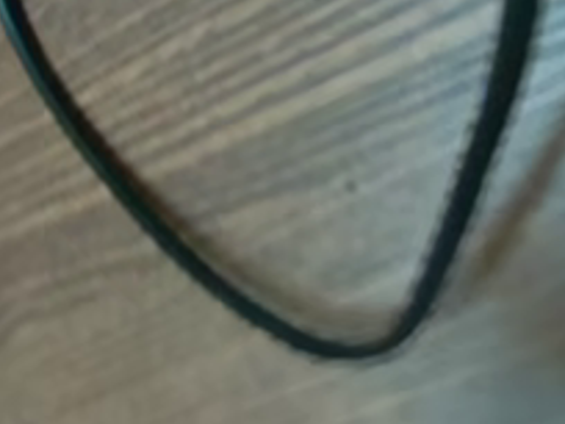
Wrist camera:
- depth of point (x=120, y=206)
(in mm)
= 209
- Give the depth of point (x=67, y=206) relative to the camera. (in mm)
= 216
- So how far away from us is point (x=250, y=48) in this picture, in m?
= 0.189
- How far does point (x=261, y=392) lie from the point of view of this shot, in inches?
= 7.8
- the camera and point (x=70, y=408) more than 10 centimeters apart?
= Yep
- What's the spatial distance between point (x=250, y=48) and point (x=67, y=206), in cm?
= 6.0
